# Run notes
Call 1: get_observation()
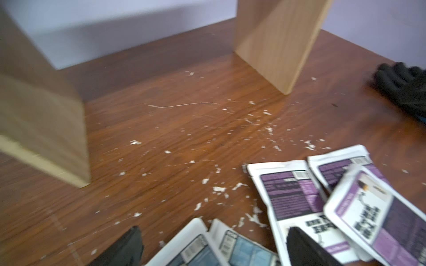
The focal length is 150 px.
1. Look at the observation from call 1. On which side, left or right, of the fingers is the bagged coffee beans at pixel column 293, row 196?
right
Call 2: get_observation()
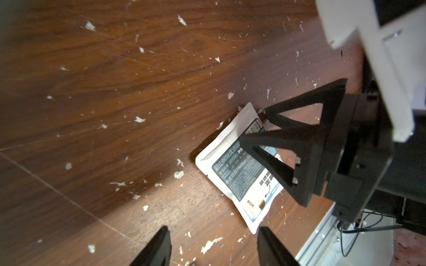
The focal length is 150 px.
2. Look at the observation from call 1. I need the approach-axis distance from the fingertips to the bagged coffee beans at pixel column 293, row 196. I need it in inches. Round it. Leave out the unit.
3
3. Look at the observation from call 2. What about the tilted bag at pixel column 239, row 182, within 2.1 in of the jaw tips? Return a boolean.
False
